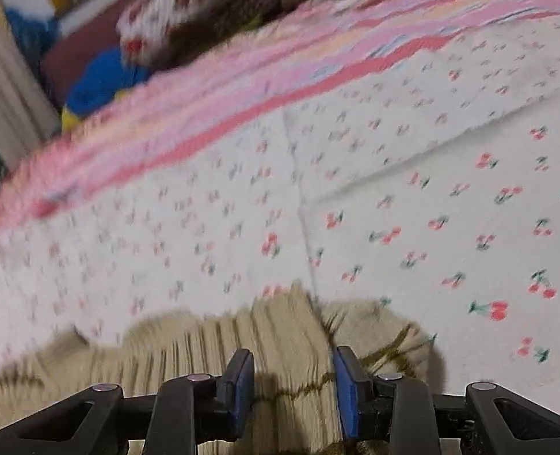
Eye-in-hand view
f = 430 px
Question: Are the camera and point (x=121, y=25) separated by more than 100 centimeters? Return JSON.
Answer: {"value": true}

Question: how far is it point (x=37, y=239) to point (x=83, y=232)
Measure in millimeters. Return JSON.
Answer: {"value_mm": 72}

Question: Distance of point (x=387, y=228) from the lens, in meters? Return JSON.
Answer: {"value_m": 0.250}

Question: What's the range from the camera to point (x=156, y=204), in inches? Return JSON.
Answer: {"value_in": 16.4}

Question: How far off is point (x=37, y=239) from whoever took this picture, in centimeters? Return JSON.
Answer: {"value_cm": 45.7}

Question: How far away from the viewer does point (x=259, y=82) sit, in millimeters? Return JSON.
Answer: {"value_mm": 576}

